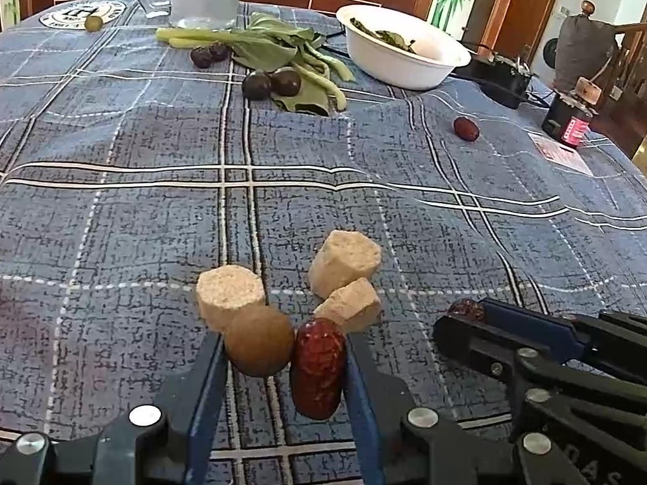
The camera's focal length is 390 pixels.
Jaw opening for the brown round fruit at 259,336? (in m)

0.020m

